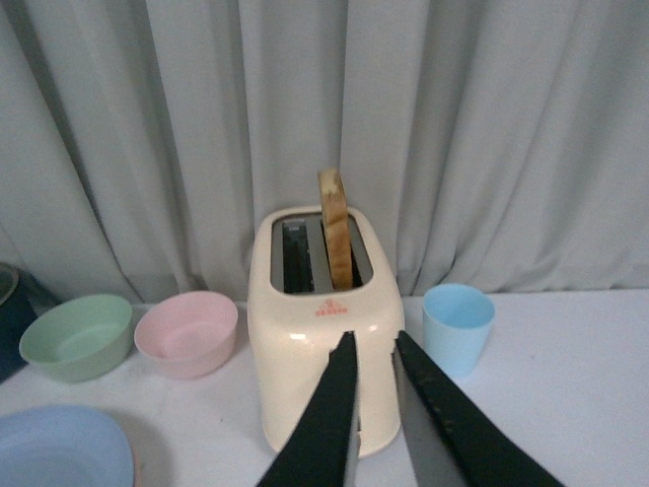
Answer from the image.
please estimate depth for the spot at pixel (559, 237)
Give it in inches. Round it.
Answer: Around 20in.
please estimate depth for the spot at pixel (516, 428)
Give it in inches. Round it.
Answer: Around 16in.
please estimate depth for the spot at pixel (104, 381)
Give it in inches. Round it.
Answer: Around 18in.
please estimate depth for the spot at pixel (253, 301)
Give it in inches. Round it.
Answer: Around 13in.
